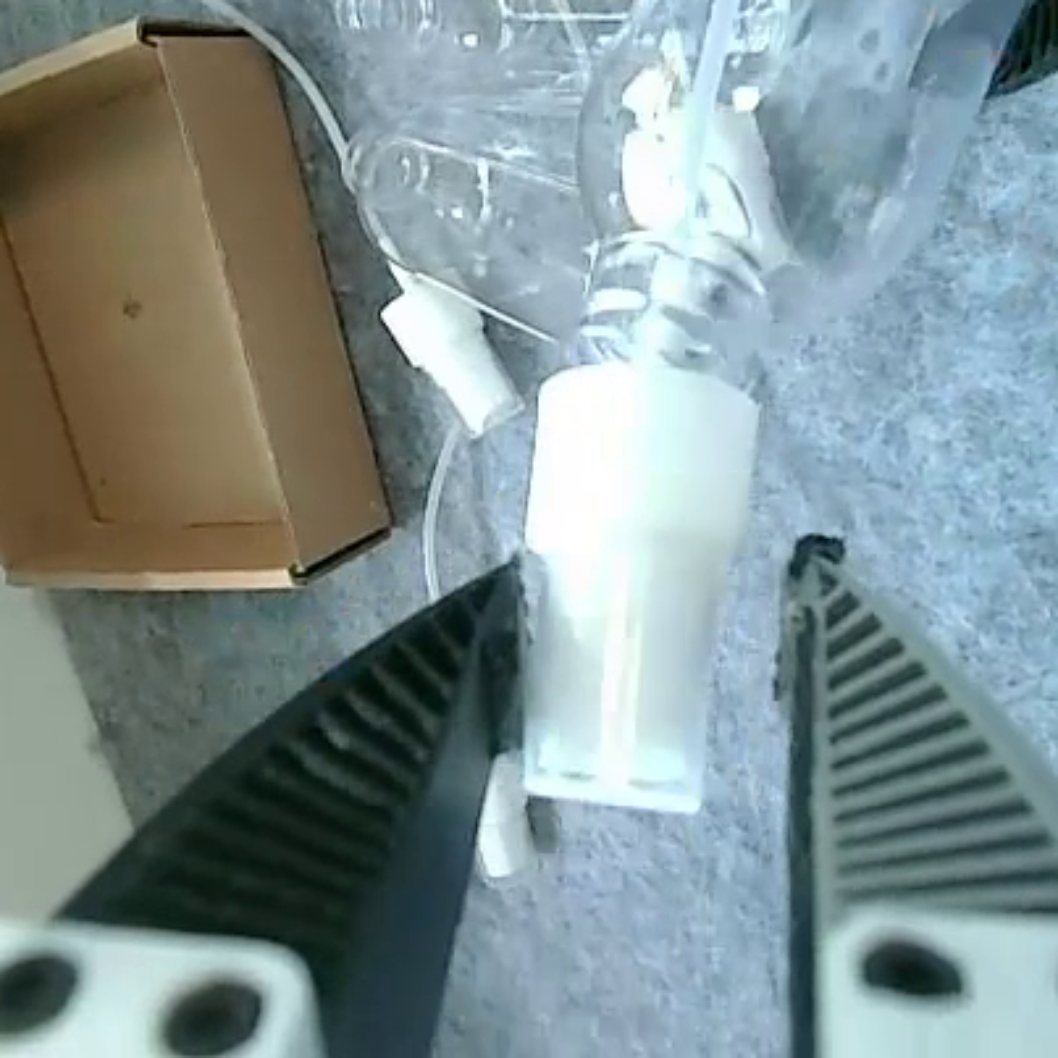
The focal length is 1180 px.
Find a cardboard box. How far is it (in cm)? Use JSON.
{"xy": [95, 229], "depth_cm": 40.1}
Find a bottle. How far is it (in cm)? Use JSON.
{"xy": [796, 74], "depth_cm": 13.1}
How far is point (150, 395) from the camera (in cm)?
41.1
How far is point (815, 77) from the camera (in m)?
0.13
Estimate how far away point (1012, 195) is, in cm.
23.7
